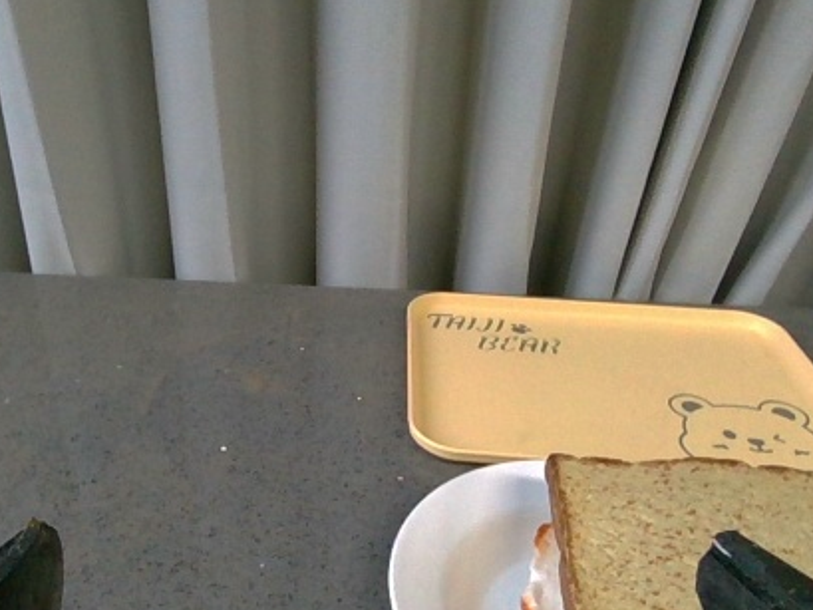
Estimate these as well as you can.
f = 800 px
How far away along the pointing direction is the bread at 637,523 from the gripper fingertips?
Options: 107mm | 55mm | 29mm | 208mm
208mm
Quick one: fingertip distance to the plate at 466,543?
Options: 332mm | 644mm
332mm
Tell me which way, left or right, the TCP should go for the bread at 637,523.
Options: left | right
right
